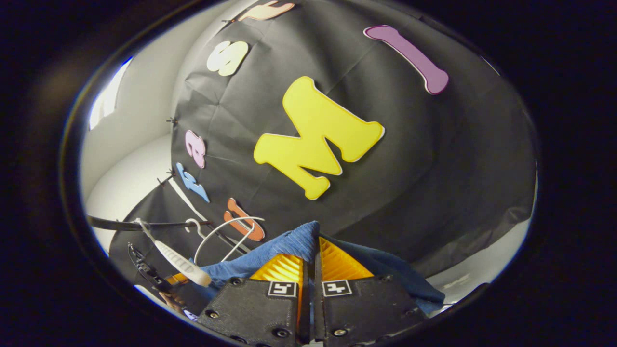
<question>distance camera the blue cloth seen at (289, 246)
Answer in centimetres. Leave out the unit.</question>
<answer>11.7</answer>
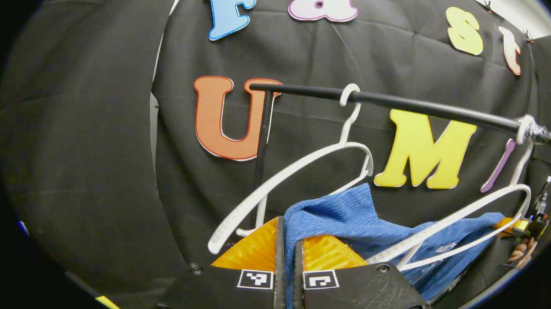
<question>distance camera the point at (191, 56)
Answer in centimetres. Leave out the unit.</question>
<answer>53.1</answer>
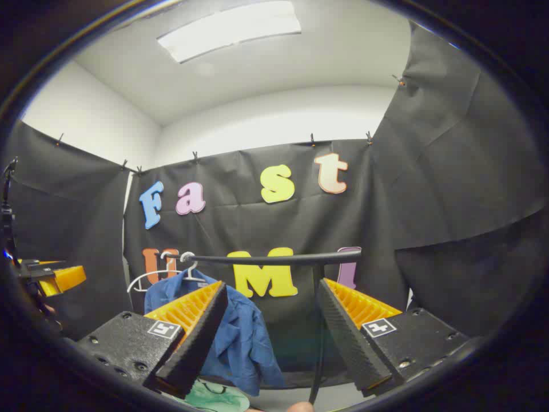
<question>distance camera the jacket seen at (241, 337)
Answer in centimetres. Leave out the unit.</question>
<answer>38.4</answer>
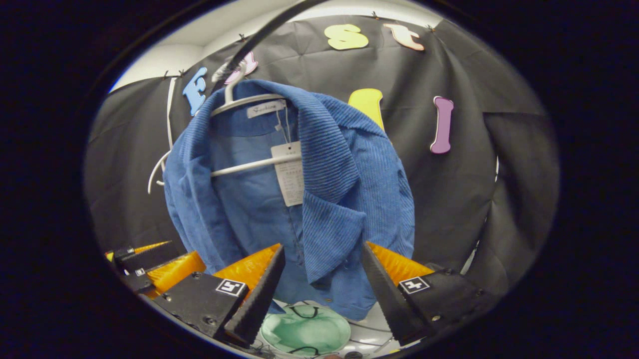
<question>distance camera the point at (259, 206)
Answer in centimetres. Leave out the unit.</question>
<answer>21.9</answer>
